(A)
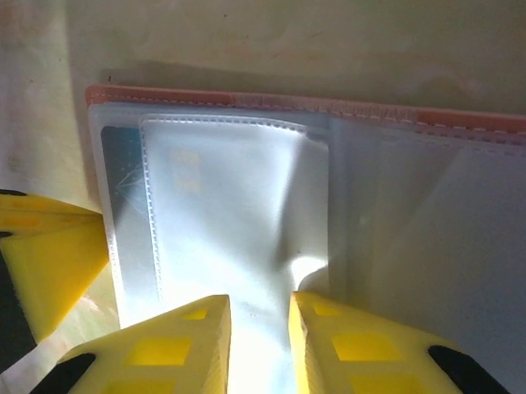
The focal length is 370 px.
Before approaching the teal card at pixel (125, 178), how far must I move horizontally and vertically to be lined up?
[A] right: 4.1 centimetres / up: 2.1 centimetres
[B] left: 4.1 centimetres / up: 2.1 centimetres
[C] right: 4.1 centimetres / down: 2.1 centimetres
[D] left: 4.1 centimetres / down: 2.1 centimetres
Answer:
[B] left: 4.1 centimetres / up: 2.1 centimetres
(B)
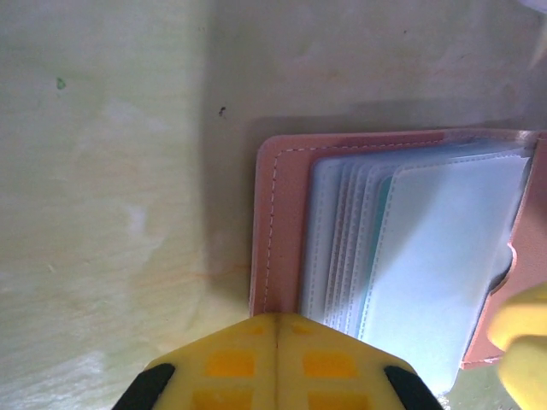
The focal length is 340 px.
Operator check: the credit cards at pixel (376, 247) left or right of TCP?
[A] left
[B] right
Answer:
[B] right
